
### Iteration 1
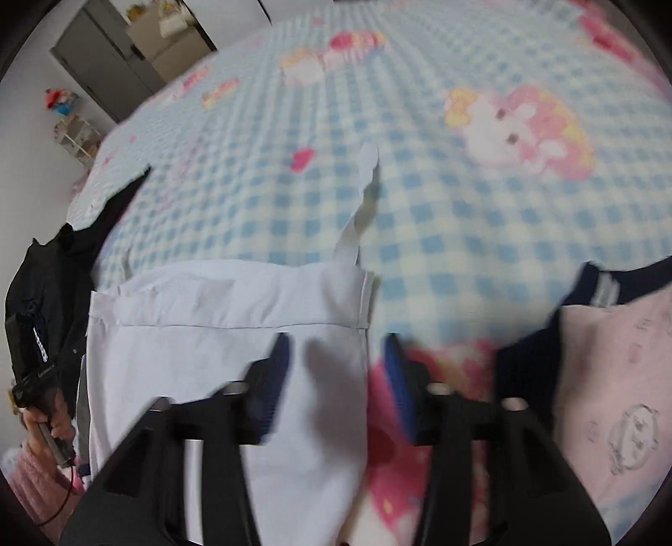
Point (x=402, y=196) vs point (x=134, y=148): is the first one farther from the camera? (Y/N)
N

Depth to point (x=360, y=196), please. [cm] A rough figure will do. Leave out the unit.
20

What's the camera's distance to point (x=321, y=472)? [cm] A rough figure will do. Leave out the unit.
13

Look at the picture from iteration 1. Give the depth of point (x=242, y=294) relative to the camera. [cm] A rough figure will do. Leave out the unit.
20


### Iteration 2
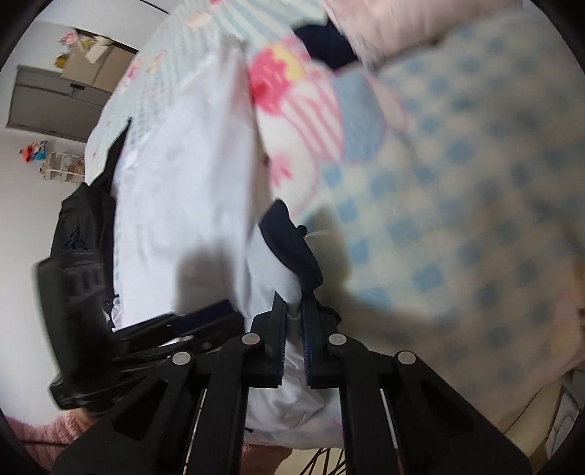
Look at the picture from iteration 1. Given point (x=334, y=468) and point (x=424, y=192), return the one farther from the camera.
point (x=424, y=192)


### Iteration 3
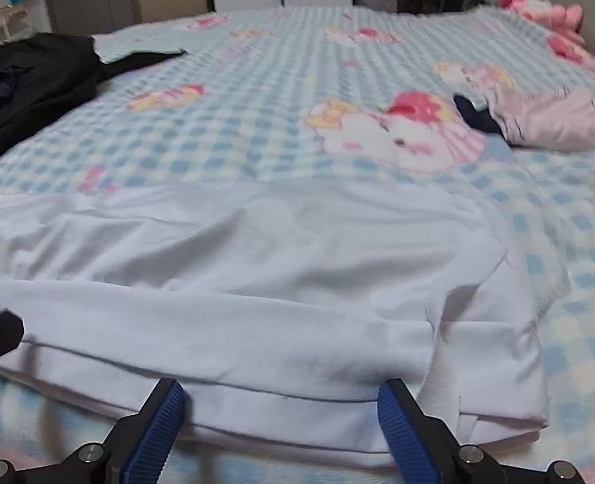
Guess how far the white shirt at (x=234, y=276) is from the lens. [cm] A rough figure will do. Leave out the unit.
13


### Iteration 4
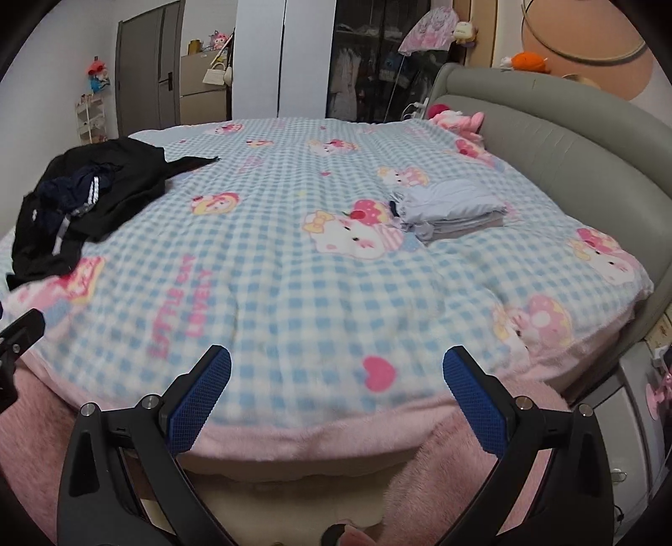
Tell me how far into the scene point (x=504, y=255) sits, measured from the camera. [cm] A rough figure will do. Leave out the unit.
33

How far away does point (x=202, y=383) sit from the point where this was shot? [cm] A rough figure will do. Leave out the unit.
8

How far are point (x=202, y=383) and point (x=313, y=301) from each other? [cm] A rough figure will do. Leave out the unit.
21

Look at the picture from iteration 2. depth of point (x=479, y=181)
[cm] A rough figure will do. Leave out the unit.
13

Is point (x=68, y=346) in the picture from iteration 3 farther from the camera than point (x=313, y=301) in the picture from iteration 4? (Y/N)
N

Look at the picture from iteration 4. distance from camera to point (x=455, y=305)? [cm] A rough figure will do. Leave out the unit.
30

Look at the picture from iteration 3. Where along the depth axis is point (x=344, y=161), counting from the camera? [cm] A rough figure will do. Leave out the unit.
24

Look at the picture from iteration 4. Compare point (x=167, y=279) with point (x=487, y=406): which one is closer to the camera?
point (x=487, y=406)

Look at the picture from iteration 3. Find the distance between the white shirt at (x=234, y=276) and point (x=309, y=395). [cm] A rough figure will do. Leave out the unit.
5

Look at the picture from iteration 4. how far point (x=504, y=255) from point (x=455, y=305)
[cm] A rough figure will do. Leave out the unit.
13

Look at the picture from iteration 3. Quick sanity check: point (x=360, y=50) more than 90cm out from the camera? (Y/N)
N

